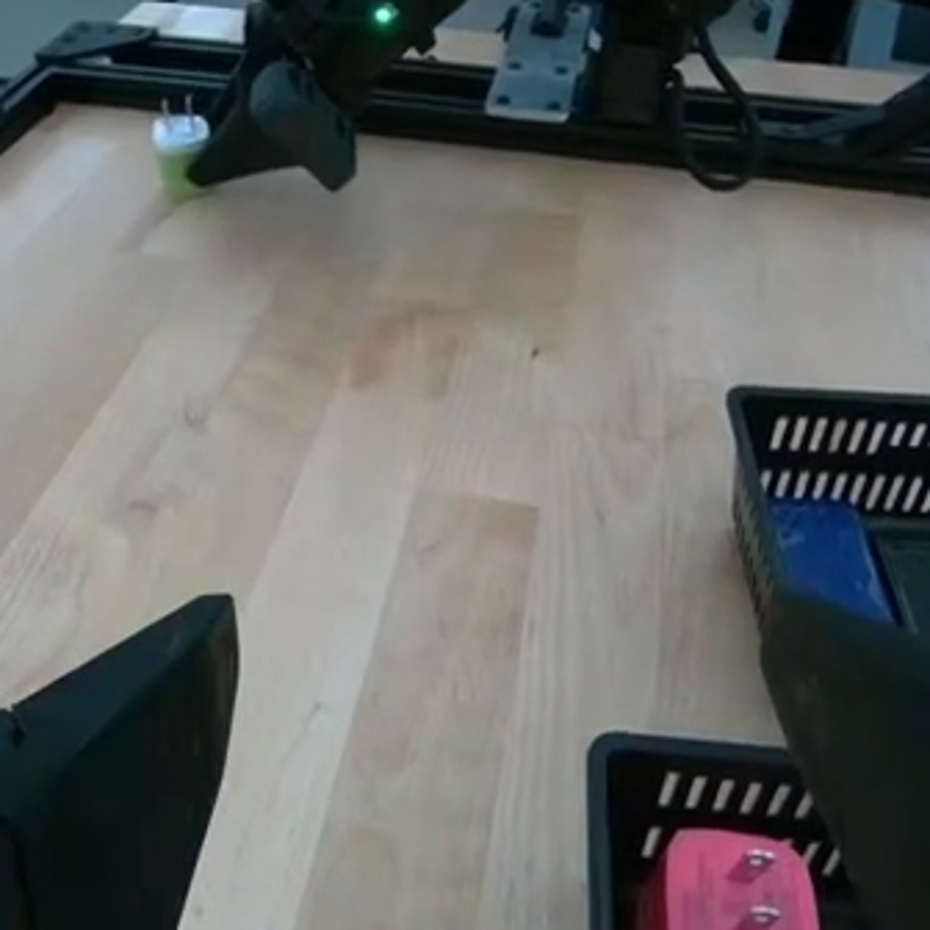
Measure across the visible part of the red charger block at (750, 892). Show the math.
Physical span ~ 3.8 cm
Edges: (646, 892), (812, 892)
Span in pixels = 812 - 646 = 166 px
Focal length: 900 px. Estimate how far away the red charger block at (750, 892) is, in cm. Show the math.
Distance from the camera = focal length * physical span / span in pixels = 900 * 3.8 / 166 = 20.6 cm
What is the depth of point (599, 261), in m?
0.458
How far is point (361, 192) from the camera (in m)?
0.505
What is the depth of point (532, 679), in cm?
29.0
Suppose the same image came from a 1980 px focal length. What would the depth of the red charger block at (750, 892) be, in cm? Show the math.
Distance from the camera = focal length * physical span / span in pixels = 1980 * 3.8 / 166 = 45.3 cm
